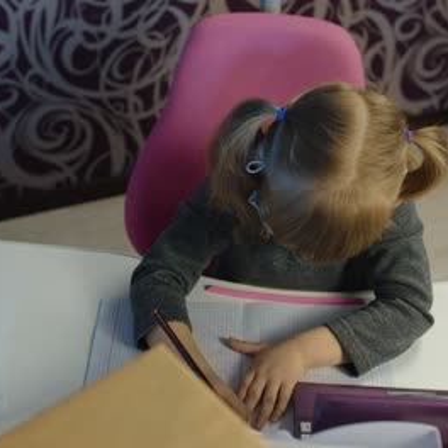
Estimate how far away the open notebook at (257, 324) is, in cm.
81.7
